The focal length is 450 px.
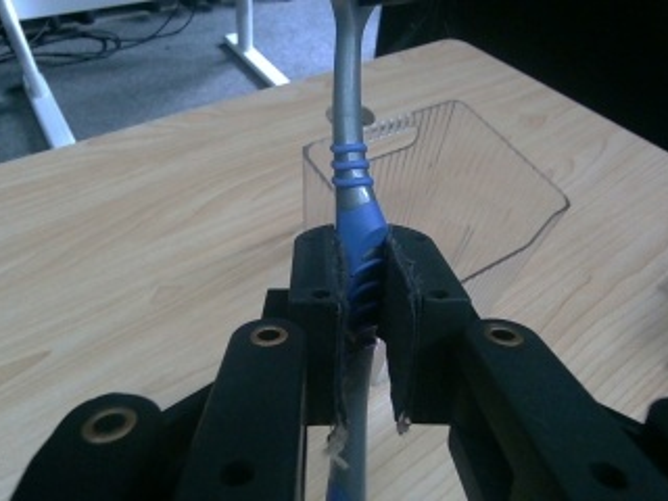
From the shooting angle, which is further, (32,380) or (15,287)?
(15,287)

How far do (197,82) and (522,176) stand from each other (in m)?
1.577

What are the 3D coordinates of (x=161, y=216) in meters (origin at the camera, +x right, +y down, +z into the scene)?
(-0.131, -0.026, 0.339)

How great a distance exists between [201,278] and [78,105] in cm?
143.9

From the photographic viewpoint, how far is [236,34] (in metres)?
1.668

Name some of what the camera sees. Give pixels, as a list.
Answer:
- clear plastic container (468, 182)

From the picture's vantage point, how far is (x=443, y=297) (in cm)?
8.1

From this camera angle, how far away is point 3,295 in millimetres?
279

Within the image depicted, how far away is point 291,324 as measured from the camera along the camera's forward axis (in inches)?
2.95

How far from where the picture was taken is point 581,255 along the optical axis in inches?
14.10

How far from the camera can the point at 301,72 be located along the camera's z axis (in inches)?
68.27

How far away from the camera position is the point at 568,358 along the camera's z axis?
0.968 ft

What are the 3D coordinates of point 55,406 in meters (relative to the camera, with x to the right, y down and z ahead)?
(-0.150, 0.084, 0.237)

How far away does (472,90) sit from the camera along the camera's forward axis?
522 millimetres

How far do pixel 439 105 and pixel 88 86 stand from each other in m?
1.617

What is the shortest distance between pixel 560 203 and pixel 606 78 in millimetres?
1203

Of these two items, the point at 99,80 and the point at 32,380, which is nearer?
the point at 32,380

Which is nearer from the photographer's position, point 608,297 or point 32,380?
point 32,380
